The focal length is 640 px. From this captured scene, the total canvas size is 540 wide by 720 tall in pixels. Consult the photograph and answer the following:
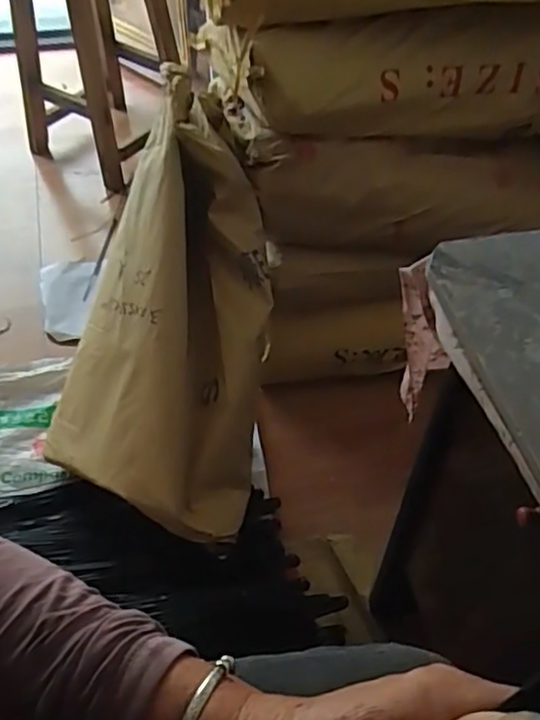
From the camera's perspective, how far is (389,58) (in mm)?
1184

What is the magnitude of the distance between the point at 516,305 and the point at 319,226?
807 mm

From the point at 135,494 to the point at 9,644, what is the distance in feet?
2.546

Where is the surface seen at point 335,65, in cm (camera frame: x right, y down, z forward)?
(10.5, -46.0, 109.2)

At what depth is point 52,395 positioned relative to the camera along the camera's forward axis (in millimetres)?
1472

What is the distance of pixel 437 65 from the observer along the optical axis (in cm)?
117.7

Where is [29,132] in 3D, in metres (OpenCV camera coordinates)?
(-0.816, -0.757, 2.357)

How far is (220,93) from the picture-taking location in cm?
137.2

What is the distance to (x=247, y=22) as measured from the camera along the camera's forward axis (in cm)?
111.0

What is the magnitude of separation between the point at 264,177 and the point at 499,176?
48.7 cm

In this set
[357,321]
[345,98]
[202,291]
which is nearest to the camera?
[345,98]

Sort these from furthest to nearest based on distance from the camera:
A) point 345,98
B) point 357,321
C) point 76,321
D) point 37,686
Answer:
point 76,321 > point 357,321 > point 345,98 > point 37,686

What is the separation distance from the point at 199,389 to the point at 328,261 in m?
0.370

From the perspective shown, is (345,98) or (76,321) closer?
(345,98)

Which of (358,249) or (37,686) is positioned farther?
(358,249)

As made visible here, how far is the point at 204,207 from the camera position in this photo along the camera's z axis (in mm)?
1216

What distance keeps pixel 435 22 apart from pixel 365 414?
28.91 inches

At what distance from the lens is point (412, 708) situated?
20.1cm

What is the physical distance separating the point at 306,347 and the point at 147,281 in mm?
426

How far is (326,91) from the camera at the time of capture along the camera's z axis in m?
1.092

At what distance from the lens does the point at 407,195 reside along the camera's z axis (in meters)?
1.222

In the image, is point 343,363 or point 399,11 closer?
point 399,11

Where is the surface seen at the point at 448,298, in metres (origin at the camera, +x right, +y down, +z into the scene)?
(0.137, -0.045, 0.497)
